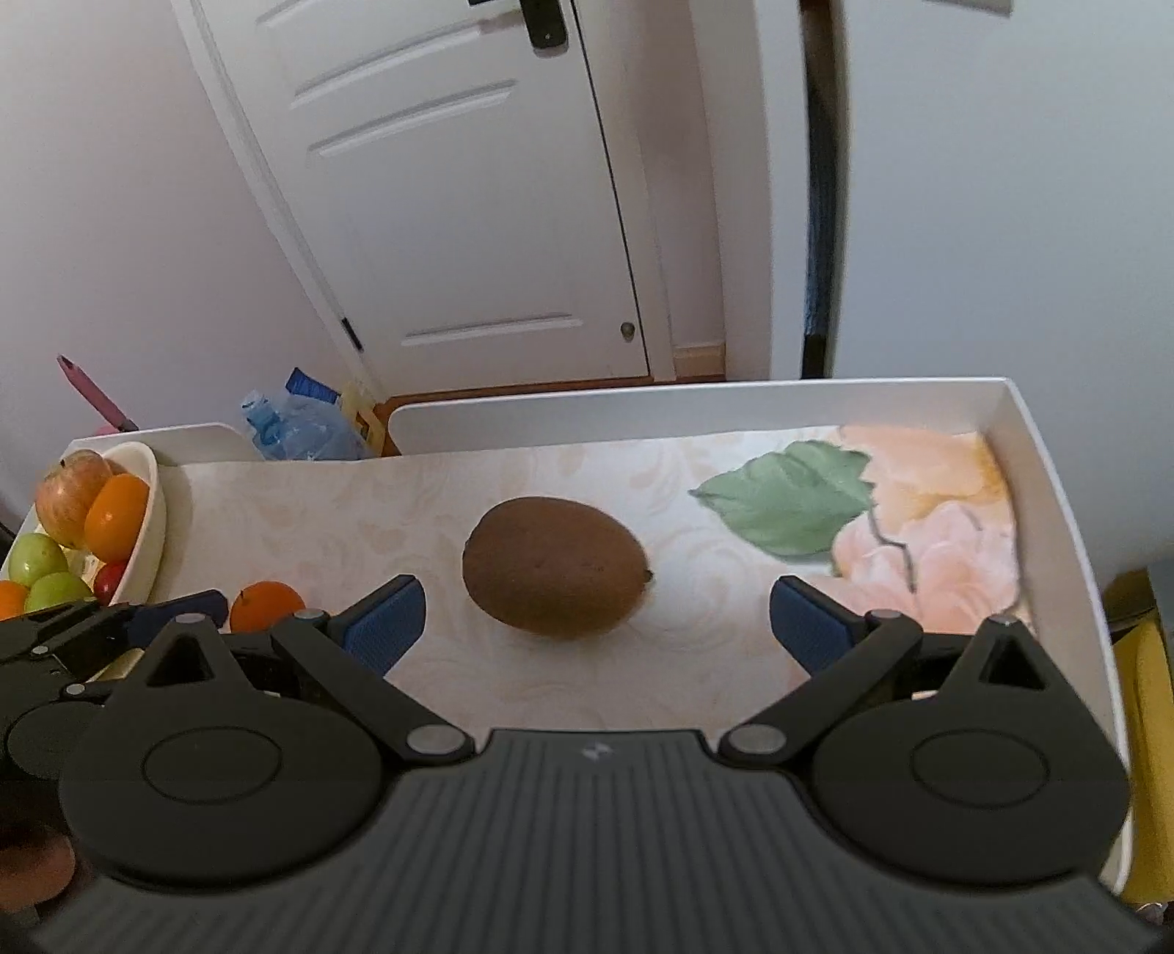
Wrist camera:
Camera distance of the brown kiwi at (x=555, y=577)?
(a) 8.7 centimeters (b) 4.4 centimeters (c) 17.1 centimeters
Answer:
c
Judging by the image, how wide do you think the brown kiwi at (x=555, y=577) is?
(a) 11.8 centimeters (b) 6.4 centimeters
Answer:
b
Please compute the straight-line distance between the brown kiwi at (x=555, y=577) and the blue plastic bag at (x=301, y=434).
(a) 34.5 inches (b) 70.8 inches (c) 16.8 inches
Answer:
a
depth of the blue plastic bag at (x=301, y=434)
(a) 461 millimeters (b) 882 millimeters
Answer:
b
